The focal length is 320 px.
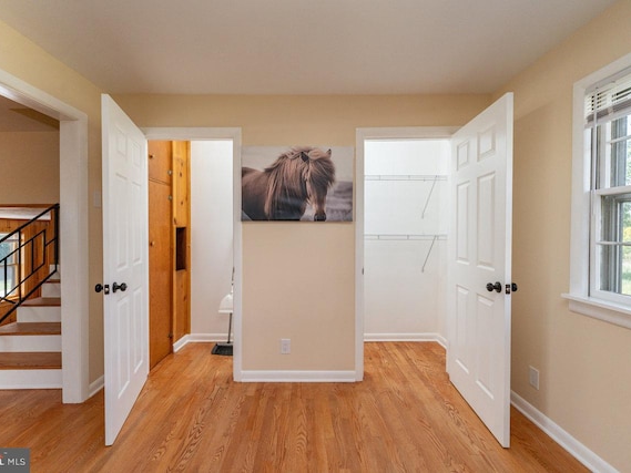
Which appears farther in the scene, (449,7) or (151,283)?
(151,283)

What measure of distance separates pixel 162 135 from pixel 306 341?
6.93 ft

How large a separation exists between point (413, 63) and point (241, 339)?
2.48m

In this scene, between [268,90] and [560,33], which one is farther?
[268,90]

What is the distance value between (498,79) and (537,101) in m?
0.42

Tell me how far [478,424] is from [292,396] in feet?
4.22

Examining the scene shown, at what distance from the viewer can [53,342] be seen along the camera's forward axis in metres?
2.73

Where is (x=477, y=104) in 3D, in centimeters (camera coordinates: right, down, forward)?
(136, -111, 276)

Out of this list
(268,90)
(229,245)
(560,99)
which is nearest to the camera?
(560,99)

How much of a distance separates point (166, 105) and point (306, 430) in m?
2.70

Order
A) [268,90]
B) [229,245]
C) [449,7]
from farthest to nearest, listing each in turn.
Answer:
1. [229,245]
2. [268,90]
3. [449,7]

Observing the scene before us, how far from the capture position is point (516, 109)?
7.95 feet

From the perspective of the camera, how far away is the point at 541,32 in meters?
1.91

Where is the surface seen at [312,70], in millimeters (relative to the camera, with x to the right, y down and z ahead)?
(-26, -1181, 2303)

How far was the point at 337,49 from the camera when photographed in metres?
2.04

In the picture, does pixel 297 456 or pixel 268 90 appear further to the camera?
pixel 268 90

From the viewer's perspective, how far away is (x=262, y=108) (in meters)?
2.71

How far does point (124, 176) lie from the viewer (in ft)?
7.08

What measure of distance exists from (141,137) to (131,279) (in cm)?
113

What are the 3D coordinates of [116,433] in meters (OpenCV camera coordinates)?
(-1.21, 1.20, 1.94)

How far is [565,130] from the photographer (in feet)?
6.46

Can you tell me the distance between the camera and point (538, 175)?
2.18 meters

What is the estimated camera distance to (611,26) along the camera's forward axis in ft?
5.56
